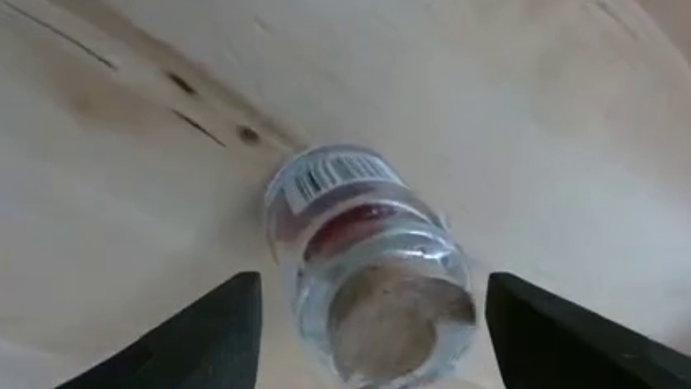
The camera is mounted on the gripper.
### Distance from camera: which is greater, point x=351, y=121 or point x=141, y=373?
Comparing how far point x=351, y=121 and point x=141, y=373 are from the camera, the farther is point x=351, y=121.

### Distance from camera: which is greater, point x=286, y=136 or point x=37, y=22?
Comparing how far point x=286, y=136 and point x=37, y=22 are from the camera, the farther is point x=286, y=136.

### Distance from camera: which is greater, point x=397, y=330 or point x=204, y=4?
Comparing how far point x=397, y=330 and point x=204, y=4 are from the camera, the farther is point x=204, y=4.

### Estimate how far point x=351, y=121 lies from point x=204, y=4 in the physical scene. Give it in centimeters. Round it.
The straight-line distance between point x=204, y=4 and point x=351, y=121 is 5 centimeters.

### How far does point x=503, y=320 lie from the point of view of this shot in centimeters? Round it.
Point x=503, y=320 appears at a camera distance of 10 centimeters.

